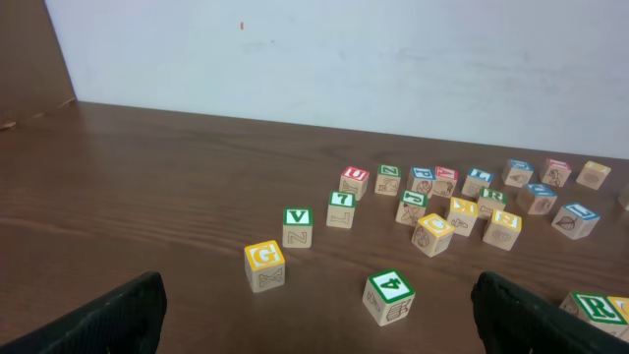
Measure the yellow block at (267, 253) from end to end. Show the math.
Physical size ≈ 3.0 cm
Edge pixels: (247, 259), (280, 251)
Size in pixels = √((280 − 247)² + (259 − 251)²) = 34 px
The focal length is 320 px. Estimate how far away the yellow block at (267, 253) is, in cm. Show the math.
Depth = focal length × physical size ÷ size in pixels = 320 × 3.0 ÷ 34 = 28.2 cm
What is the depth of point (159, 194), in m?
0.403
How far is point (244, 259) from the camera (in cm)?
32.2
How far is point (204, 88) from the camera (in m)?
0.614
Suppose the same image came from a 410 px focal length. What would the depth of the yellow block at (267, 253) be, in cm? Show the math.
Depth = focal length × physical size ÷ size in pixels = 410 × 3.0 ÷ 34 = 36.2 cm
